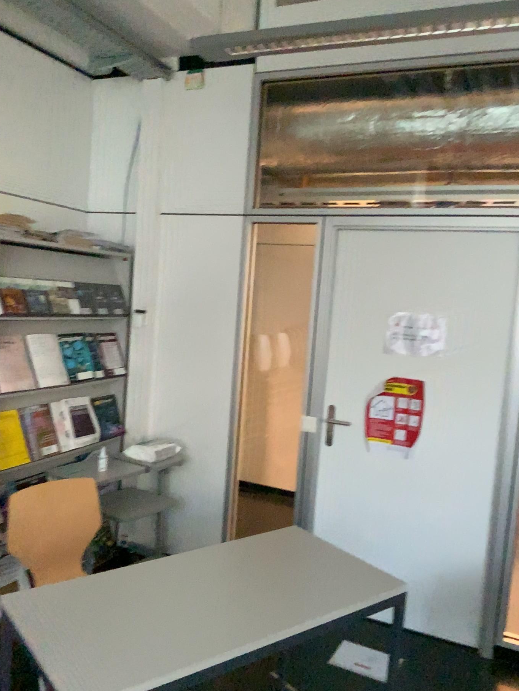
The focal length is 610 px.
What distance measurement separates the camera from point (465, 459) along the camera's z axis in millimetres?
3033

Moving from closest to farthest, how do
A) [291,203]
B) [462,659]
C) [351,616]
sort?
[351,616]
[462,659]
[291,203]

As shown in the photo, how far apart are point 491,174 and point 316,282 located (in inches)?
43.4

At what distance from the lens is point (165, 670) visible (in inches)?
60.9

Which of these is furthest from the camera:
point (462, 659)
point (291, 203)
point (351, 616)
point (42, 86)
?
point (291, 203)

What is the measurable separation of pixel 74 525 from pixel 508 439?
206cm

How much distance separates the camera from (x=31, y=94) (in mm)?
3361

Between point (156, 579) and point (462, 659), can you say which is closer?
point (156, 579)

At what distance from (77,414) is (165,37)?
203 cm

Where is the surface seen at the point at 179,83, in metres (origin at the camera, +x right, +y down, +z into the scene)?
(-0.47, -1.54, 3.56)

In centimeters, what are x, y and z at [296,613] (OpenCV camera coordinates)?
(12, 83, 188)

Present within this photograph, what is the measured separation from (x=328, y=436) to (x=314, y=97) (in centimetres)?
192

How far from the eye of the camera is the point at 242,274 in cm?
348

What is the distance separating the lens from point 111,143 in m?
3.78

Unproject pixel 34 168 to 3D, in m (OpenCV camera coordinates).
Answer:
(-1.27, -1.00, 3.43)

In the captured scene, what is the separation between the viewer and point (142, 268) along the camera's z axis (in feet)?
12.1

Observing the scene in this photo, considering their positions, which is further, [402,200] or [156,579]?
[402,200]

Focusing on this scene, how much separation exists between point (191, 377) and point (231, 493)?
0.73 m

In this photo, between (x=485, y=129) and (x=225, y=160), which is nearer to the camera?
(x=485, y=129)

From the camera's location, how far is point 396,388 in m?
3.15

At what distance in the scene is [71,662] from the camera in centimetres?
156

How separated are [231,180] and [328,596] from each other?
2314 millimetres

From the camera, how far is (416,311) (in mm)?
3099
